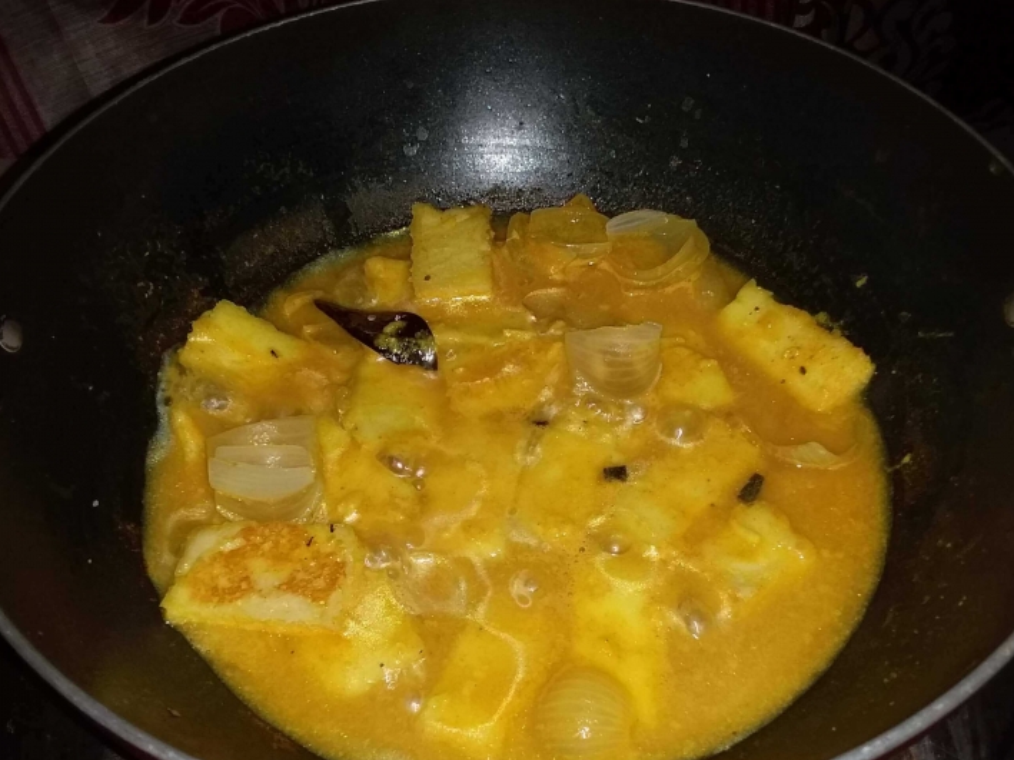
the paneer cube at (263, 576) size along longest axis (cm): 5
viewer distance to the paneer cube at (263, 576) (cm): 32
